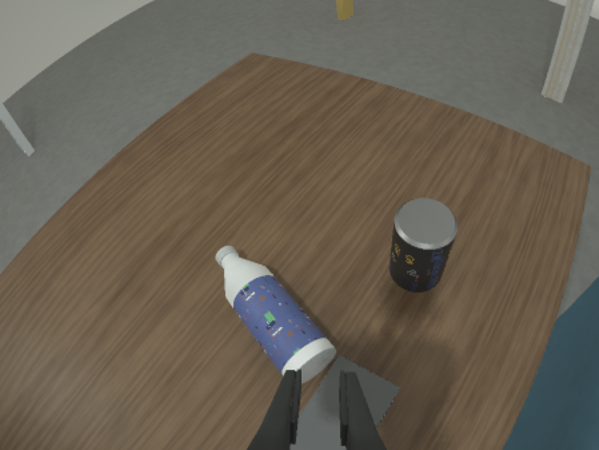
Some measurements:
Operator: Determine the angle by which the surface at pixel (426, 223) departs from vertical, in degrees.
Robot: 90 degrees
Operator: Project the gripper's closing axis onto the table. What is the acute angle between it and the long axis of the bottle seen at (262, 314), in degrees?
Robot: 50 degrees
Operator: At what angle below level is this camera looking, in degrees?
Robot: 51 degrees
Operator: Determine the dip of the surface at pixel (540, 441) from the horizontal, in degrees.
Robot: 90 degrees
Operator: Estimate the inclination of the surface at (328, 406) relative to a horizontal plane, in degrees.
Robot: 0 degrees
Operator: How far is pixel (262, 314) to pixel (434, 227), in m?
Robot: 0.216 m
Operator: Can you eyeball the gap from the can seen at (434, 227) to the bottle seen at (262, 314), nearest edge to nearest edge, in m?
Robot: 0.123 m
